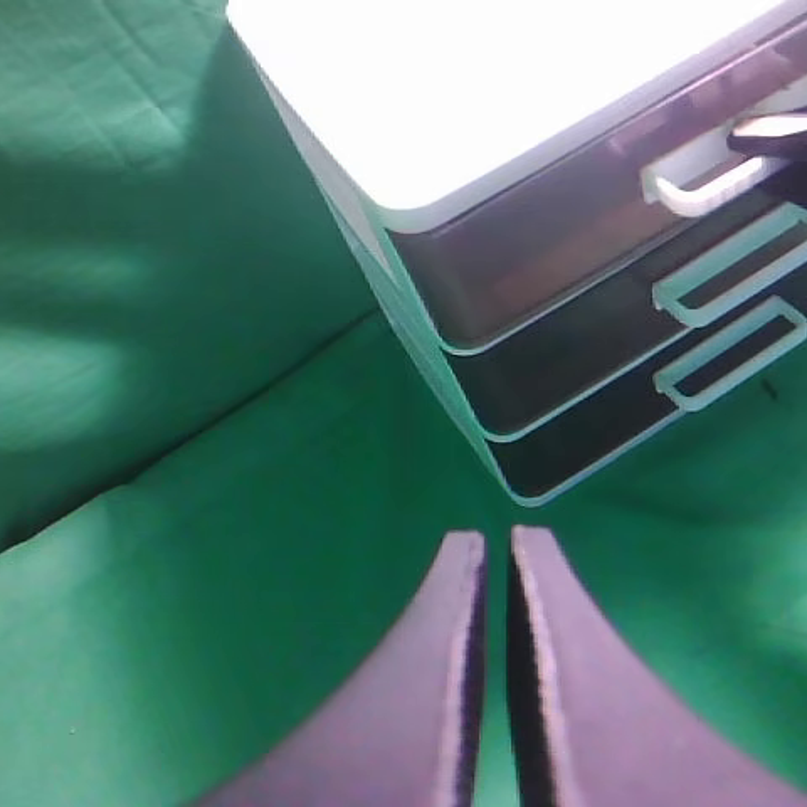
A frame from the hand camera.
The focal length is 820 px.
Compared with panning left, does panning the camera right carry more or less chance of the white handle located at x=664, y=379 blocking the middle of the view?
More
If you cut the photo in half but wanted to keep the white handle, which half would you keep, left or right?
Right
